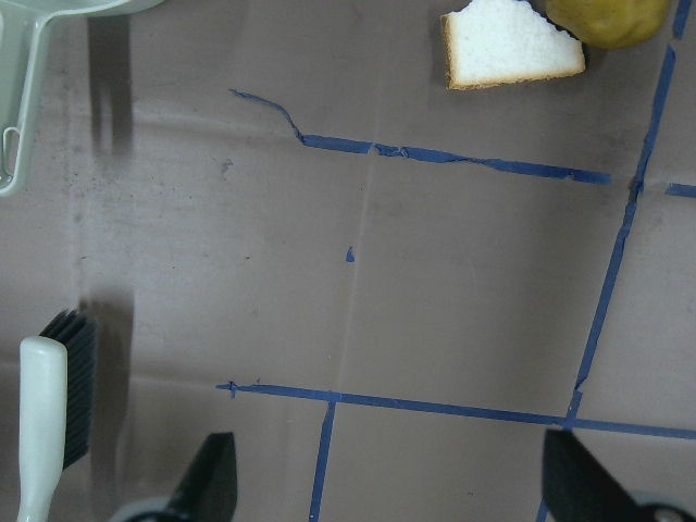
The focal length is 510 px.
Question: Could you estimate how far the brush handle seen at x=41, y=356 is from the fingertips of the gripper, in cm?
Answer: Approx. 36.9 centimeters

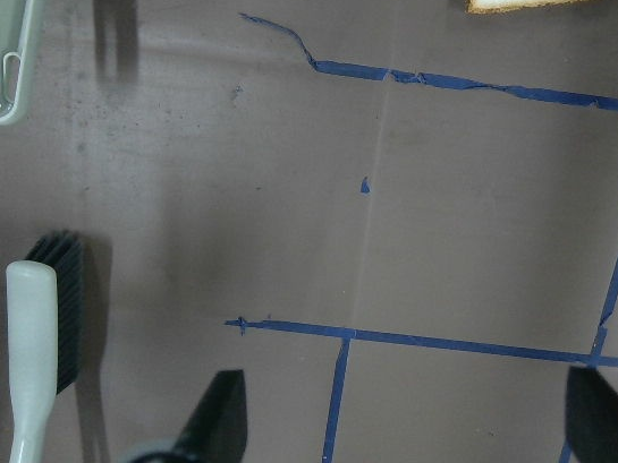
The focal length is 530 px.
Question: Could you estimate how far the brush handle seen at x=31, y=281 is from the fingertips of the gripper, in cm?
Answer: Approx. 37.1 centimeters

